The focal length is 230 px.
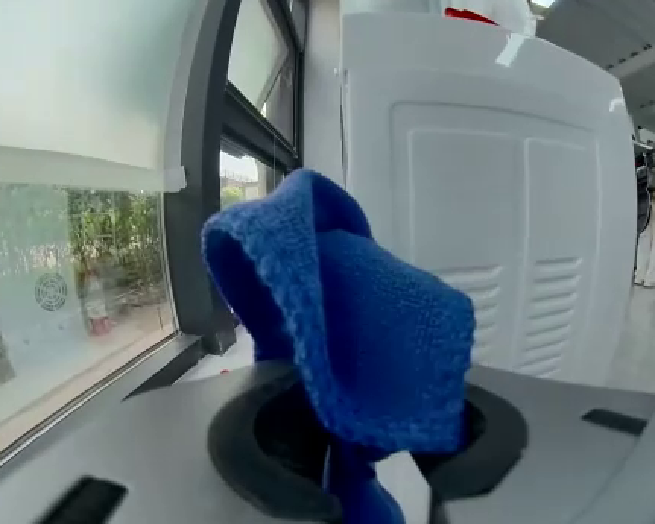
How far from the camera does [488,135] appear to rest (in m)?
0.103

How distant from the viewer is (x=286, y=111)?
4.011ft

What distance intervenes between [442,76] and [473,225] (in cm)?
9.3

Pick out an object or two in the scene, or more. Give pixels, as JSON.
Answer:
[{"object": "blue cloth", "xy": [353, 322]}]

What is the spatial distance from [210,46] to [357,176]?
65.4 cm

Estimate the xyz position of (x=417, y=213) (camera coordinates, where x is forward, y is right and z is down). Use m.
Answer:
(0.118, 0.049, -0.027)

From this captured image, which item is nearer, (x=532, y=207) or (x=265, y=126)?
(x=532, y=207)

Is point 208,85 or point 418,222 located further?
point 208,85

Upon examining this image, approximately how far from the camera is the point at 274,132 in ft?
3.060

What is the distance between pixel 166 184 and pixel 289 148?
0.832m

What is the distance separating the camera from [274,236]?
0.065 meters

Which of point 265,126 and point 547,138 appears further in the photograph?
point 265,126

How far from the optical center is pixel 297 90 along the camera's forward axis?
1.234 m

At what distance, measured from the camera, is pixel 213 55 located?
0.424 metres

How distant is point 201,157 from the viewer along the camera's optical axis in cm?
46.9

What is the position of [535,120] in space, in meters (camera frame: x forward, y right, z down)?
(0.096, 0.134, -0.092)

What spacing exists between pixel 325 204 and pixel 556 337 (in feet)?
0.658

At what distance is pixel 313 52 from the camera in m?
1.190
